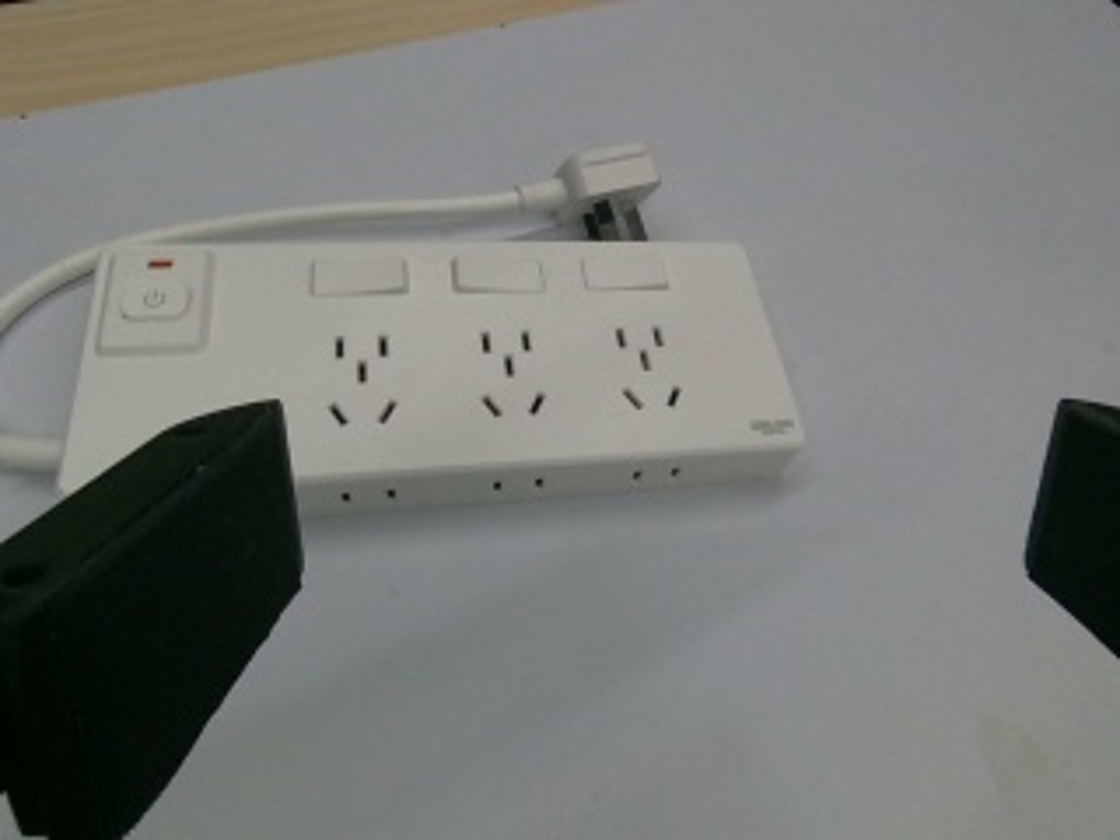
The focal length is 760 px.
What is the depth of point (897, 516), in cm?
26.2
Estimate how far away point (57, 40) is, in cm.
33.3
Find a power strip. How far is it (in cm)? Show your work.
Location: (491, 372)
Opposite edges: (77, 381), (780, 373)
Span in pixels = sqrt((780 - 77)^2 + (381 - 373)^2) = 703 px
True span ≈ 20.9 cm
Depth = focal length * true span / span in pixels = 760 * 20.9 / 703 = 22.6 cm
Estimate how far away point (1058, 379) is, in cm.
31.0
